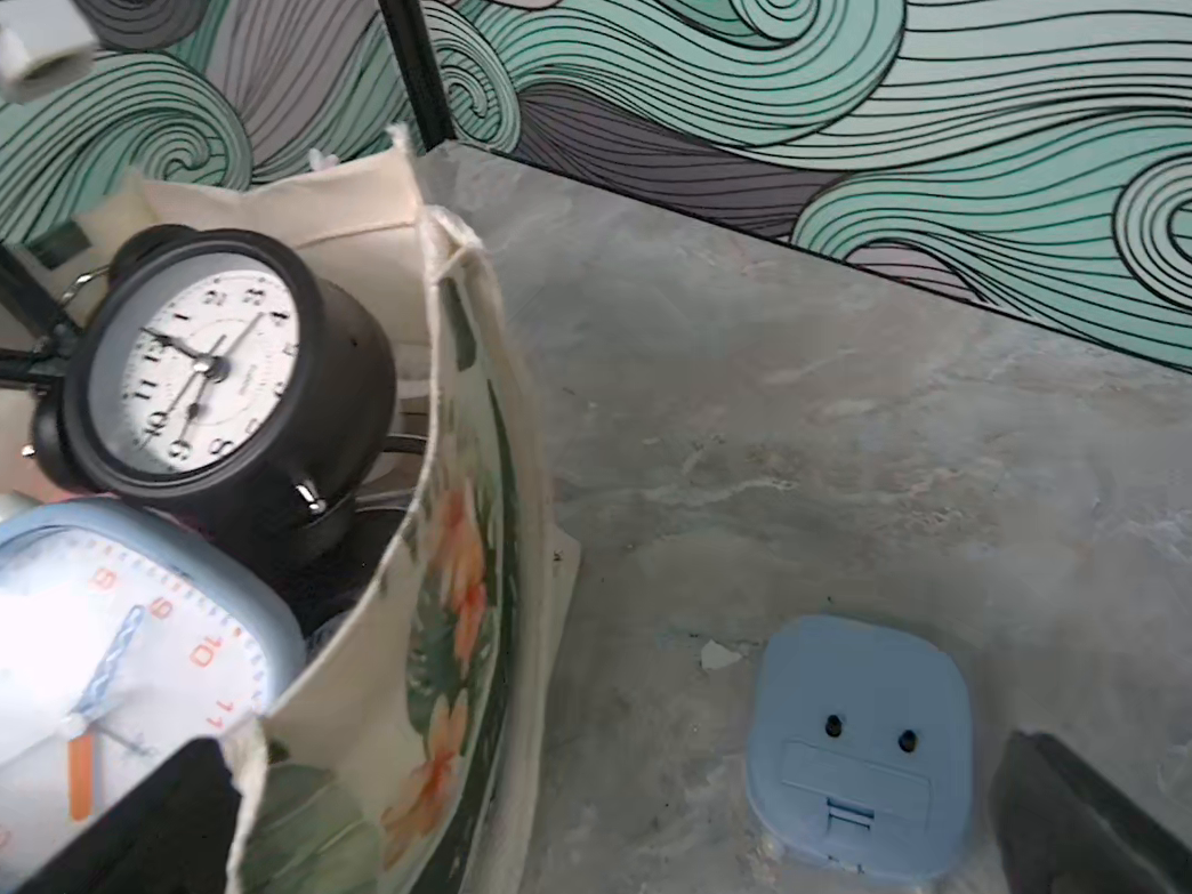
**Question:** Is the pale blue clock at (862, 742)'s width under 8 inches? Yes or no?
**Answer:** yes

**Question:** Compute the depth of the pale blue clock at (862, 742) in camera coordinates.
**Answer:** Along the camera's viewing axis, the pale blue clock at (862, 742) is 32.4 centimeters out.

